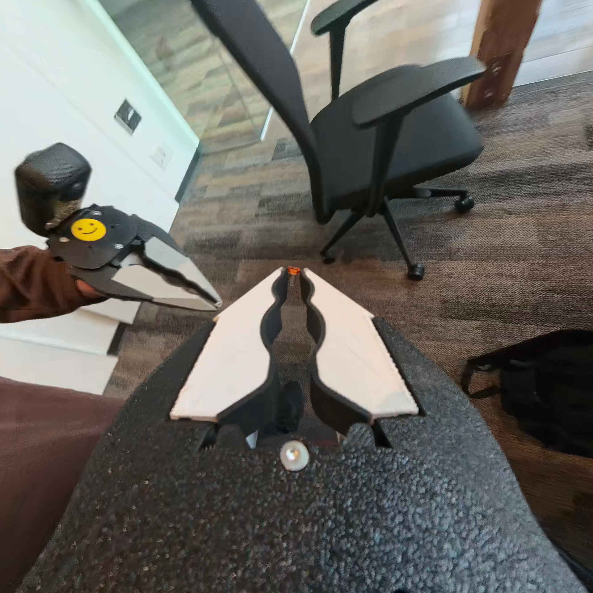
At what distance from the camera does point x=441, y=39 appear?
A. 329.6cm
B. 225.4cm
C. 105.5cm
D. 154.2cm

D. 154.2cm

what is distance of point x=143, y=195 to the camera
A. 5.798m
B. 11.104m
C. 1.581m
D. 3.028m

C. 1.581m

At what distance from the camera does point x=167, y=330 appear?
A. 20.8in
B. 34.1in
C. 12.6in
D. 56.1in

D. 56.1in

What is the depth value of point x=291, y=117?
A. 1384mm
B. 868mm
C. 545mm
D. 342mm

C. 545mm

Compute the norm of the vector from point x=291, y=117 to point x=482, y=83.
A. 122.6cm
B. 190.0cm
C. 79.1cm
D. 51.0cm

A. 122.6cm

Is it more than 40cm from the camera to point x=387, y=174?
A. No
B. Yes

B. Yes

